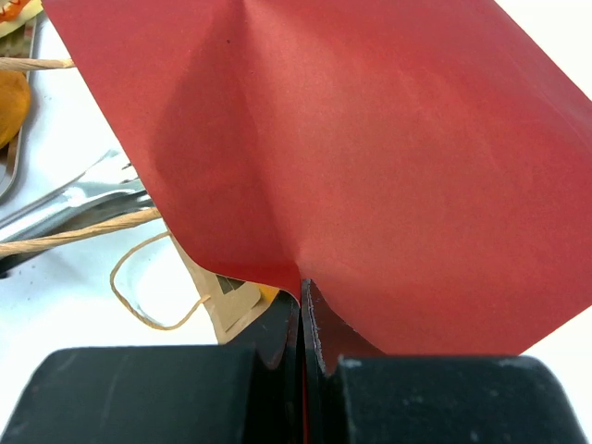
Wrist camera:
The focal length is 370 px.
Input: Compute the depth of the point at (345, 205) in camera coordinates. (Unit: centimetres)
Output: I'd estimate 15.7 centimetres.
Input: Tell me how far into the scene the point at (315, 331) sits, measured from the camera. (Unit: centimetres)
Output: Close to 9.0 centimetres.
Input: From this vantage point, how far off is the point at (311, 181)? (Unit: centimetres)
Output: I'd estimate 15.7 centimetres.
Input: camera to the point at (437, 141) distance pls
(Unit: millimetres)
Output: Close to 167 millimetres.
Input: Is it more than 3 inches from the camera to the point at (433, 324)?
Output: Yes.
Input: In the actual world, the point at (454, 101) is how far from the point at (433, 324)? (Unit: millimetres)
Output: Around 103 millimetres.
